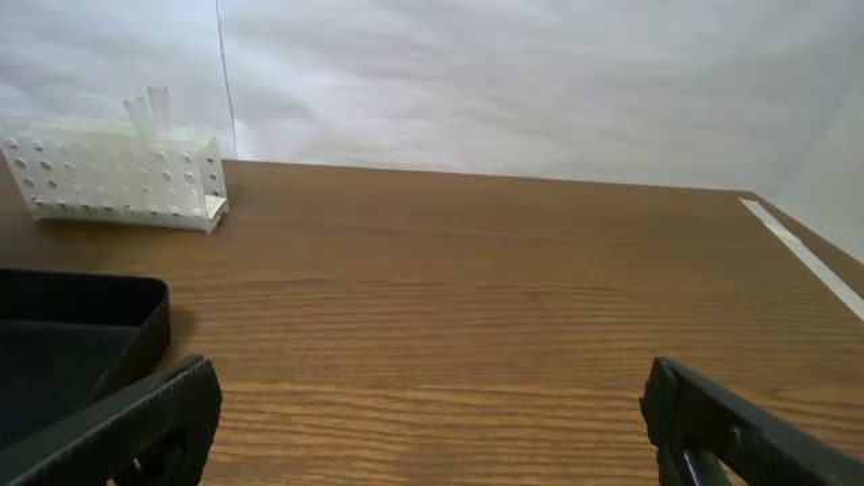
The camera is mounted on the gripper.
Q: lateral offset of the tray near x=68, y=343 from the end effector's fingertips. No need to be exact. For the tray near x=68, y=343: 27cm left.
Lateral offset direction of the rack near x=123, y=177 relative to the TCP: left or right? It's left for the rack near x=123, y=177.
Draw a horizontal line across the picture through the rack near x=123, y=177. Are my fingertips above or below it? The fingertips appear below the rack near x=123, y=177 in the picture.
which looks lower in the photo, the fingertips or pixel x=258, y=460 Pixel x=258, y=460 is lower in the photo.
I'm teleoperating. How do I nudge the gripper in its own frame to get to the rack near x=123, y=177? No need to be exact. The gripper should go 30cm left, 7cm down and 32cm forward.
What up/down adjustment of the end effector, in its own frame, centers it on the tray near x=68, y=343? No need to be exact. In the gripper's frame, the vertical correction needed to align with the tray near x=68, y=343 is 14cm down.
